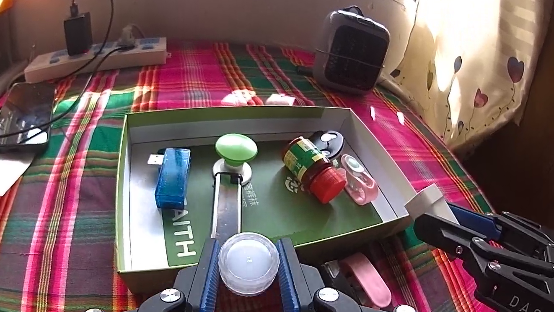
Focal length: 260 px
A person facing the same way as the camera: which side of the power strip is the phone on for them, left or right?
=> Left.
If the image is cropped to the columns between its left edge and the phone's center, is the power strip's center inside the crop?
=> No.
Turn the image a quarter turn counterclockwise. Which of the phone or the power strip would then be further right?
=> The phone.
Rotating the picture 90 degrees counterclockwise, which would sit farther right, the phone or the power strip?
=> The phone.
